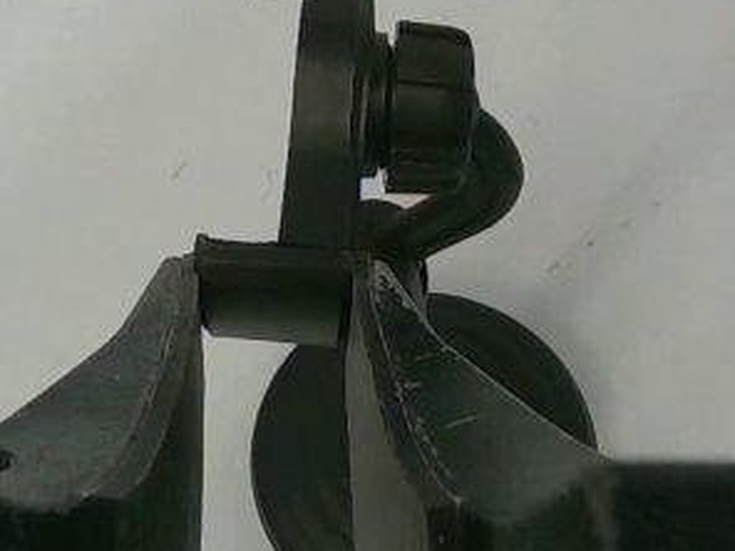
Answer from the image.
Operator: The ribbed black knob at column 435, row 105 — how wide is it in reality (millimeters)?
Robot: 14 millimeters.
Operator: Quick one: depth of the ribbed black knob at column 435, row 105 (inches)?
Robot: 6.0 inches.
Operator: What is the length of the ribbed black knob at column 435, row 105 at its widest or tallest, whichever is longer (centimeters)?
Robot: 2.7 centimeters.
